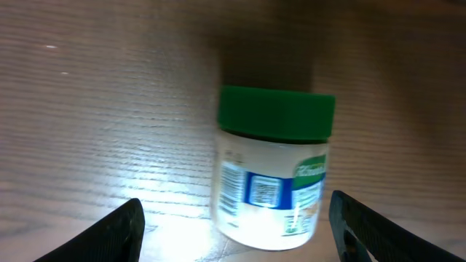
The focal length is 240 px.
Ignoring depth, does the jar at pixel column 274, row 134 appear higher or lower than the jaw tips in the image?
higher
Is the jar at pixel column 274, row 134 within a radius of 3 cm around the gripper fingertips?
no
